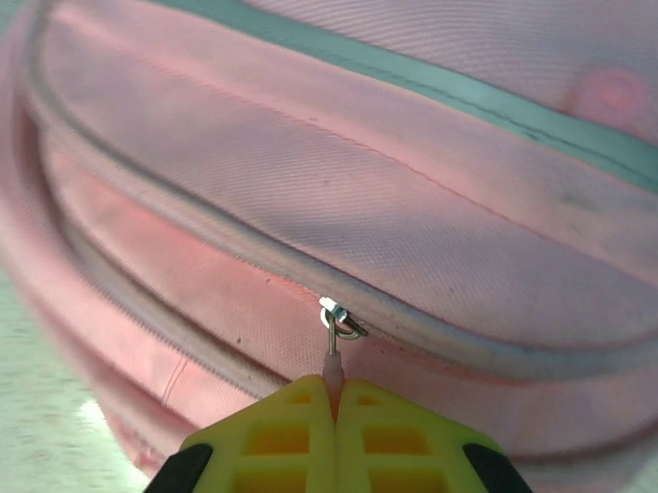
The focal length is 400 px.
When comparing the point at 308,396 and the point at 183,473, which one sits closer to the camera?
the point at 183,473

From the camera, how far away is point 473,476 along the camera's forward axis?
0.054 meters

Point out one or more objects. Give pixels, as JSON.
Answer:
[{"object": "small metal slider", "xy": [339, 321]}]

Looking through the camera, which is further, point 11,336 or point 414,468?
point 11,336

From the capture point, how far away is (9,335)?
0.235m

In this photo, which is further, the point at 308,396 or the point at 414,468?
the point at 308,396

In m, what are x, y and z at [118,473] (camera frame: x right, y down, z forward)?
(-0.119, 0.125, 0.223)

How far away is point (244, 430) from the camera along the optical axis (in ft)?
0.222

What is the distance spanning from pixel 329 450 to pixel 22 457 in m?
0.256

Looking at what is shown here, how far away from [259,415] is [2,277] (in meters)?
0.248

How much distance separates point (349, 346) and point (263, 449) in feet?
0.137

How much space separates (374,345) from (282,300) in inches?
1.15

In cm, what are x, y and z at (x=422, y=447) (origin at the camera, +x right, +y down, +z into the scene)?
(1.5, 3.3, 6.7)

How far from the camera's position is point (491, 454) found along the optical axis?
0.059m

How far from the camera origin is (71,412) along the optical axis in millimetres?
228

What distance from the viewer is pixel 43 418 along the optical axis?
0.228m

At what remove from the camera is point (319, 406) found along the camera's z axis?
0.076 meters

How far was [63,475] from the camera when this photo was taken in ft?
0.735
